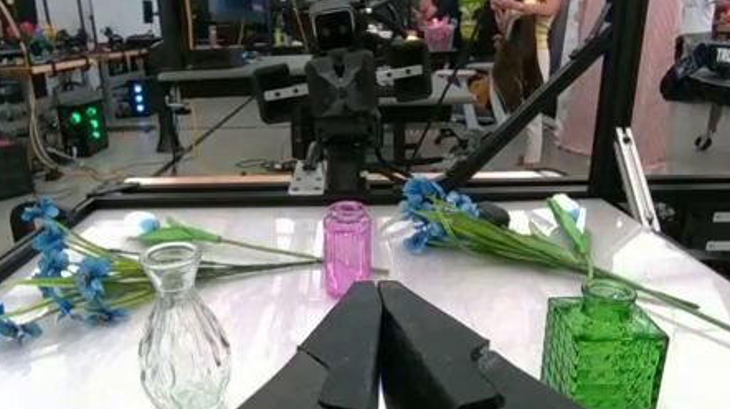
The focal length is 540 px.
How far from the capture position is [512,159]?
3957 mm

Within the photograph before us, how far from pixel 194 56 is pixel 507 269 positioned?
3.479ft

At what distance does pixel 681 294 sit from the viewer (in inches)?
19.53

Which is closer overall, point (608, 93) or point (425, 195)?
point (425, 195)

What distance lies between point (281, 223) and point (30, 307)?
0.314 m

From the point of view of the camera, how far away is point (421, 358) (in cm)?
7.3

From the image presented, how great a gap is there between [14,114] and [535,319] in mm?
4646

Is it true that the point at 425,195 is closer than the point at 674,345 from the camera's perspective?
No

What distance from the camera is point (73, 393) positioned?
14.16 inches

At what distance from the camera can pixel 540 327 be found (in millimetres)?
448

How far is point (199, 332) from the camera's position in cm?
31.6

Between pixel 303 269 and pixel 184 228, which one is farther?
pixel 184 228

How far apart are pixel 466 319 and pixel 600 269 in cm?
17.0

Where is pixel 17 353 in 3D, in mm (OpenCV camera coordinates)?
(-280, 120, 405)

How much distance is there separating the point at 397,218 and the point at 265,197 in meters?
0.191

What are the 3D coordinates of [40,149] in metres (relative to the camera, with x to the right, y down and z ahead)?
(-2.432, -0.416, 3.836)

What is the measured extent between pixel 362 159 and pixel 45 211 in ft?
1.323

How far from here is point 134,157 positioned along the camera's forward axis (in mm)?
4362

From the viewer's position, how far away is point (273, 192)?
78.5 cm

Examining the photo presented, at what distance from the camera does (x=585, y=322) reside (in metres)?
0.317

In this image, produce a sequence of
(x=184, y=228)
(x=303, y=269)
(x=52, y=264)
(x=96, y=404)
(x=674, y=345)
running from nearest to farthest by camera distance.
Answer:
(x=96, y=404), (x=674, y=345), (x=52, y=264), (x=303, y=269), (x=184, y=228)

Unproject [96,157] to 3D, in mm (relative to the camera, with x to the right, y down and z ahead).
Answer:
(-2280, -400, 4389)

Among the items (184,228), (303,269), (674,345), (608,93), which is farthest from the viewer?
(608,93)
